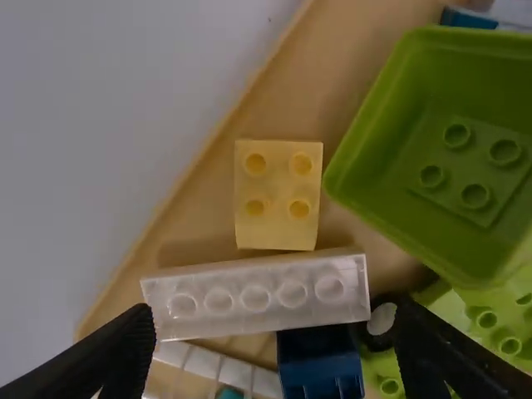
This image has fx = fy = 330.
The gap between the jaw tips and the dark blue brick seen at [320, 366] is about 0.050 m.
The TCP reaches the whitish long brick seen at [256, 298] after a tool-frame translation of 0.008 m left, 0.026 m down and 0.038 m forward.
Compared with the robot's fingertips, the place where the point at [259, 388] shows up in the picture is lower.
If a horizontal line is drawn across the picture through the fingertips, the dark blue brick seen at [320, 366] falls below it.
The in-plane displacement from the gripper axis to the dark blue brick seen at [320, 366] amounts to 0.018 m right and 0.043 m down.
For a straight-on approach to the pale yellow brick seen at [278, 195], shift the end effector 0.002 m right and 0.017 m up.
